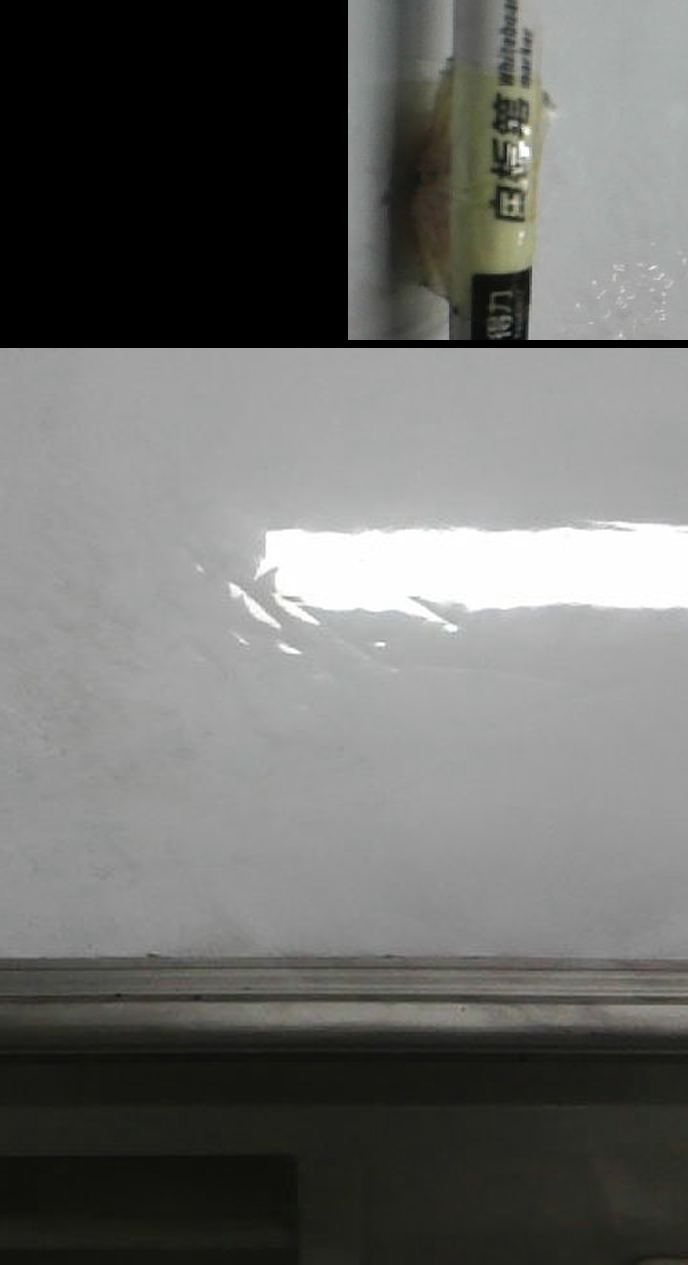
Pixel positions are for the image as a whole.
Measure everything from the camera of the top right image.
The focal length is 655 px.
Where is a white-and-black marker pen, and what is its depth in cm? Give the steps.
Location: (495, 265)
Edge pixels: (451, 237), (533, 239)
Apparent size = √((533 − 451)² + (239 − 237)²) = 82 px
Actual size ≈ 1.5 cm
Depth = focal length × actual size ÷ apparent size = 655 × 1.5 ÷ 82 = 12.0 cm
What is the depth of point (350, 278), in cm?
12.4
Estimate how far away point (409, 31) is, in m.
0.121
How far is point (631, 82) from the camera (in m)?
0.155
